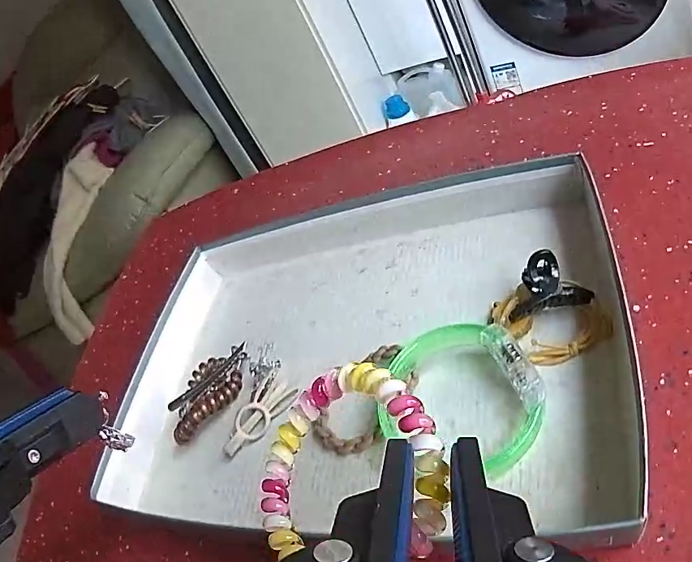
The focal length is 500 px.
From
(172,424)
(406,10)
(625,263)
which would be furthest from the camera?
(406,10)

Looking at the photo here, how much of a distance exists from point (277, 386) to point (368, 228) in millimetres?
123

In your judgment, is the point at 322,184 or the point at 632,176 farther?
the point at 322,184

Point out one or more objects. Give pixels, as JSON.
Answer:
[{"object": "multicoloured coil bracelet", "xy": [311, 415]}]

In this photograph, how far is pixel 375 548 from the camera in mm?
78

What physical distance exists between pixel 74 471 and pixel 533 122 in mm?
461

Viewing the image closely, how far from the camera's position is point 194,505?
0.839ft

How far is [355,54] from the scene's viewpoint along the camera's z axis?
1.162m

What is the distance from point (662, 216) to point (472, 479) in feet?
0.759

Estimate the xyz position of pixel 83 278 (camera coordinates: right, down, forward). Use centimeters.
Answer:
(-59.2, -1.8, 101.4)

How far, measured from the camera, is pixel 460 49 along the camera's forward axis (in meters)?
1.046

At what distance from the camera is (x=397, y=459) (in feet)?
0.355

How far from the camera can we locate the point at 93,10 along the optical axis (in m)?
1.264

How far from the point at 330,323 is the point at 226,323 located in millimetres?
93

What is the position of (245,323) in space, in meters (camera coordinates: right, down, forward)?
(-0.070, 0.029, 0.342)

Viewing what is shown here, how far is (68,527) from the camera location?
11.88 inches

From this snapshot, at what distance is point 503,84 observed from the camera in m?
1.192

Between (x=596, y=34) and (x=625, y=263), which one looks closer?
(x=625, y=263)
